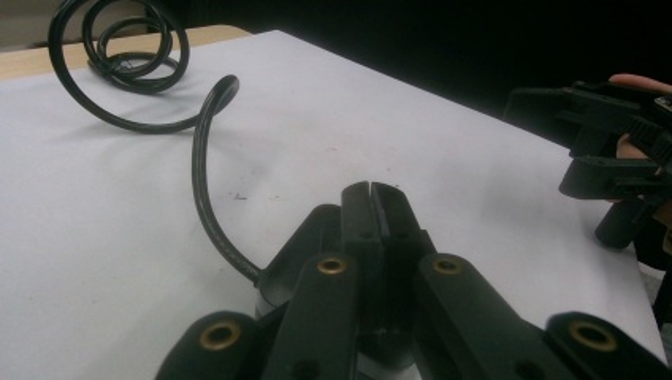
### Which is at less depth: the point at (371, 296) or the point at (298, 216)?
The point at (371, 296).

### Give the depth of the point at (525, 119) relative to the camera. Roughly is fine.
Approx. 25 centimeters.

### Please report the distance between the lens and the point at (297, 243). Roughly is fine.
Approx. 12 centimeters.

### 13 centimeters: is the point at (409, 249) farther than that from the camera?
No.

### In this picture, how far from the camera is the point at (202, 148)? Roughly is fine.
Approx. 18 centimeters.

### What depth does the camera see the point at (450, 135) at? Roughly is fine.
Approx. 37 centimeters.

